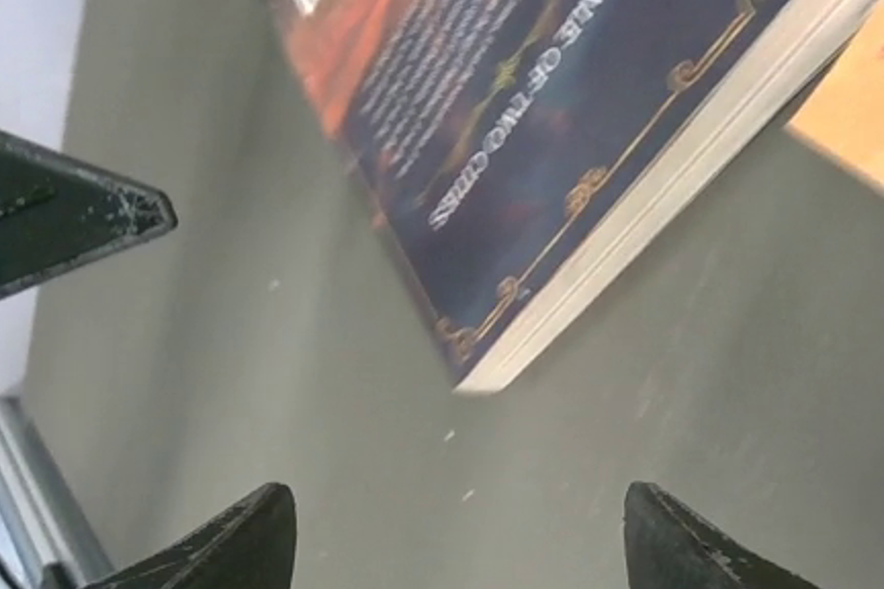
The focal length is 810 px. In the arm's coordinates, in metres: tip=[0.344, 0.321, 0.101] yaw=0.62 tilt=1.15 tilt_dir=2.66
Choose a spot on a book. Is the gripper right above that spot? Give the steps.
Book: at (535, 68)
Where the gripper would land: (688, 489)
Error right in the picture: about -0.028 m
Error up in the picture: about 0.112 m
Picture right, in the arm's axes = (cos(yaw), sin(yaw)) = (cos(0.62), sin(0.62)) = (0.814, 0.581)
Picture up, in the arm's axes = (-sin(yaw), cos(yaw)) = (-0.581, 0.814)
Move = error right * picture right + error up * picture up = -0.028 * (0.814, 0.581) + 0.112 * (-0.581, 0.814) = (-0.088, 0.075) m
Target = tip + move = (0.344, 0.321) + (-0.088, 0.075) = (0.256, 0.396) m
Length of the move = sqrt((-0.088)^2 + 0.075^2) = 0.116 m
Lined up (within 0.02 m)? 0.116 >= 0.02, so no
